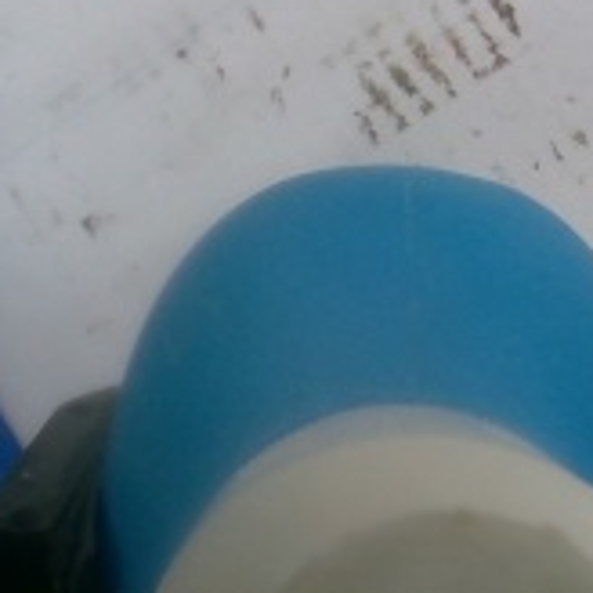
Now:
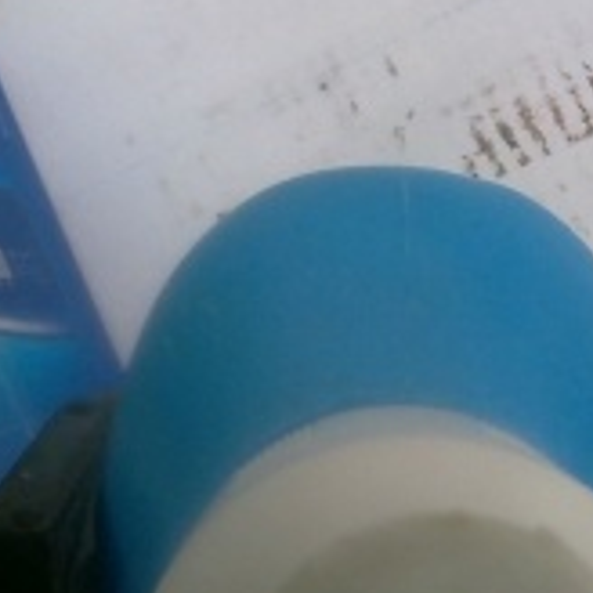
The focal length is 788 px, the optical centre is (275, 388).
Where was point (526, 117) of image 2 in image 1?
[421, 56]
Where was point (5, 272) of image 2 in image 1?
out of view
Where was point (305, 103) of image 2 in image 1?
[163, 76]
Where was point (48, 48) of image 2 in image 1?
out of view
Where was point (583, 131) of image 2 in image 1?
[492, 64]
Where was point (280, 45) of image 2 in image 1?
[124, 12]
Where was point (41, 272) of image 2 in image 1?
out of view
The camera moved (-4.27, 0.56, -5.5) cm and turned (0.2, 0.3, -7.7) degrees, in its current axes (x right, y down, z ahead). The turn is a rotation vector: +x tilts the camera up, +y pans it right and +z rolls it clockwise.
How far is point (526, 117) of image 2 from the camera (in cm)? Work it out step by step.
Same point in image 1: (421, 56)
Lens distortion: small
Corrected for the turn = (421, 56) rotated by (-0.2, -0.3, 7.7) degrees = (459, 82)
Disparity in x = 459 - 526 = -67 px
Pixels from centre = 459 - 275 = 184 px
Depth = (focal length * move right - pixels from centre * move ahead) / disparity = (788 * (-4.27) - 184 * (-5.5)) / (-67) = (-3364.76 - (-1012)) / (-67) = -2352.76 / (-67) = 35.1 cm
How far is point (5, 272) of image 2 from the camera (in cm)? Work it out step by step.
Same point in image 1: out of view, so can't triangulate
Estimated depth: about 29.3 cm
